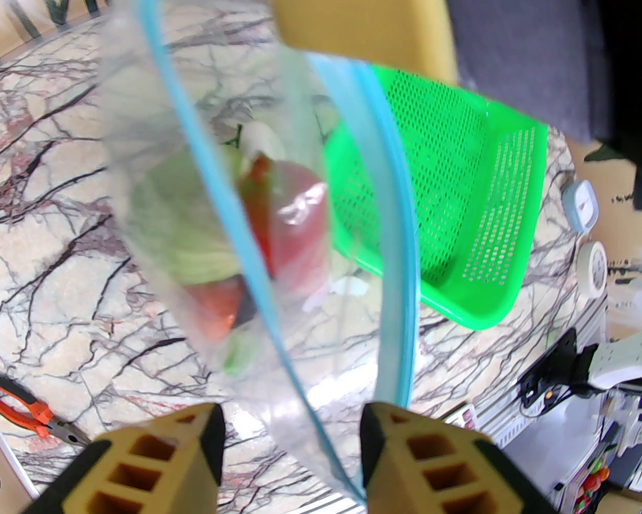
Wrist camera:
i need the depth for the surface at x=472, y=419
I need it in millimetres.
417 mm
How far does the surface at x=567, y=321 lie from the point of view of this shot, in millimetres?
524 mm
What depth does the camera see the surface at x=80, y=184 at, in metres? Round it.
0.29 m
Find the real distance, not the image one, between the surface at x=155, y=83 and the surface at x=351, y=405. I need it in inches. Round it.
17 in
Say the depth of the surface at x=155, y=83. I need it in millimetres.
318 mm
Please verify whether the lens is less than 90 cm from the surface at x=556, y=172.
Yes
